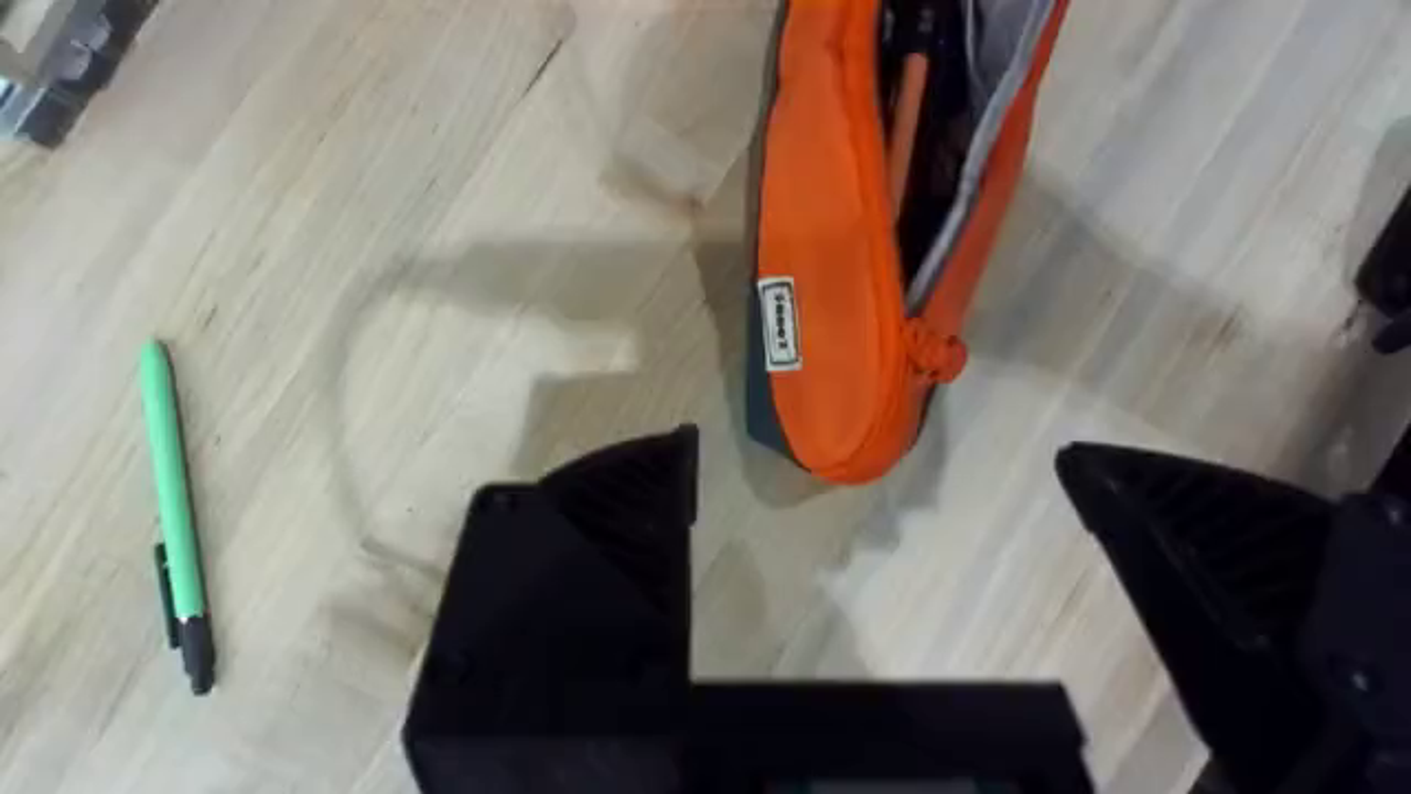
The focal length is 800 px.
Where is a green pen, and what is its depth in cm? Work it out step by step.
Position in the image: (179, 550)
Edges: (145, 344), (198, 693)
Apparent size = sqrt((198 - 145)^2 + (693 - 344)^2) = 353 px
Physical size: about 14.3 cm
Distance from the camera = focal length * physical size / apparent size = 800 * 14.3 / 353 = 32.4 cm
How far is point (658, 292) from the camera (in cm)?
35.7
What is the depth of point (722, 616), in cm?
36.6
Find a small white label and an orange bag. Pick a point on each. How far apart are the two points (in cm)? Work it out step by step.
Small white label: pixel (777, 287), depth: about 32.6 cm
Orange bag: pixel (854, 309), depth: about 29.7 cm
Offset across the image: about 2.9 cm
Depth offset = 32.6 - 29.7 = 2.9 cm
Straight-line distance = sqrt(offset across the image^2 + depth offset^2) = sqrt(2.9^2 + 2.9^2) = 4.1 cm
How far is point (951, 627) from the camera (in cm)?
38.2
